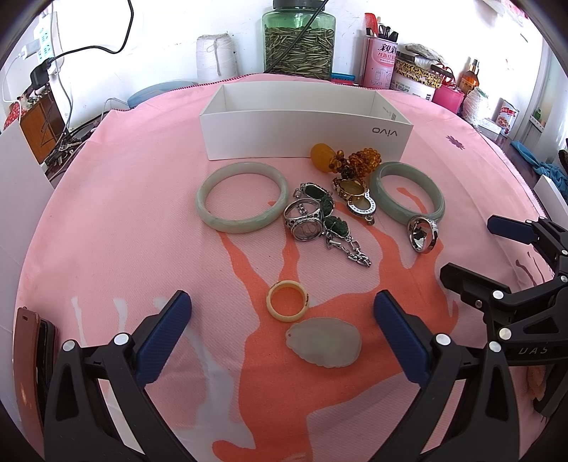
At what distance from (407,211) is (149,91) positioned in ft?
1.55

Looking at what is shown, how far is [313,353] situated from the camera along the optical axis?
0.308ft

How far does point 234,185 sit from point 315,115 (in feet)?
0.28

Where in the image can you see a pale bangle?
(213, 217)

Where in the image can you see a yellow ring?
[273, 306]

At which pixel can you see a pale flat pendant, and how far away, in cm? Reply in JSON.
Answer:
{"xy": [325, 341], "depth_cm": 9.7}

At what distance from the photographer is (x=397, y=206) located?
0.464ft

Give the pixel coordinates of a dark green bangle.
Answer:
(431,192)

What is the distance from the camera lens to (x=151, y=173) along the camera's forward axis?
0.589 ft

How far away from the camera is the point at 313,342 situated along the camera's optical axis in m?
0.10

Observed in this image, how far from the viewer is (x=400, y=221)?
14.3 centimetres

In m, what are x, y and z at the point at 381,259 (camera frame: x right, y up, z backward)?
(0.063, -0.017, -0.127)

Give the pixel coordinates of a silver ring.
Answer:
(422, 235)

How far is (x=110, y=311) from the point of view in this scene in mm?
103

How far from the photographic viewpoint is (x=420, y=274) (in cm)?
12.0

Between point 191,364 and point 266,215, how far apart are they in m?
0.10

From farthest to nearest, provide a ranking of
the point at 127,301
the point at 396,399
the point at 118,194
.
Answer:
the point at 118,194 → the point at 127,301 → the point at 396,399

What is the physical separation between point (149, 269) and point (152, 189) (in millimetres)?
82

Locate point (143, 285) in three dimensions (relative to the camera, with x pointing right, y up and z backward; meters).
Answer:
(-0.088, -0.034, -0.116)

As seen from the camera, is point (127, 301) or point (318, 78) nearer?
point (127, 301)

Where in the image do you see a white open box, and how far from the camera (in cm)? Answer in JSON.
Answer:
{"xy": [305, 135], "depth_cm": 16.8}

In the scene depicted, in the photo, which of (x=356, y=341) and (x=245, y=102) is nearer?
(x=356, y=341)

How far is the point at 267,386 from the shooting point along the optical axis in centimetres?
8.5
